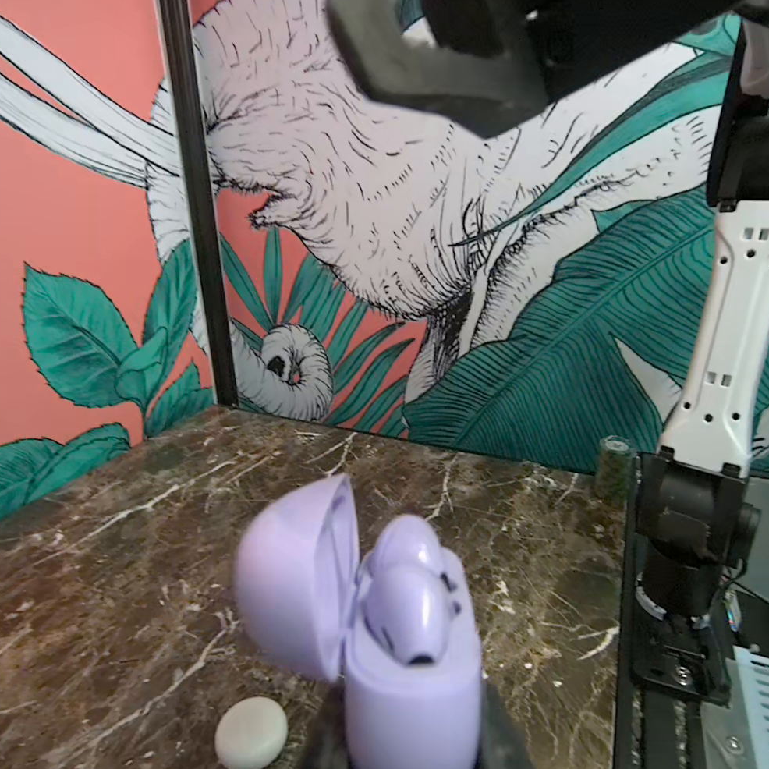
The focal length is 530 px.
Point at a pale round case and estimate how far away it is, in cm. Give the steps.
Position in the image: (249, 733)
Opposite edges: (214, 735), (288, 735)
Size in pixels = 288 - 214 = 74 px
True size ≈ 5.2 cm
Depth = focal length × true size / size in pixels = 530 × 5.2 / 74 = 37.2 cm
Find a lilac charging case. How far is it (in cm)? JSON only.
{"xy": [406, 738], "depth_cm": 7.0}
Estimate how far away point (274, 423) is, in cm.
88.1
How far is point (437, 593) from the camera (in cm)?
8.2
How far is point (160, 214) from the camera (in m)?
0.877
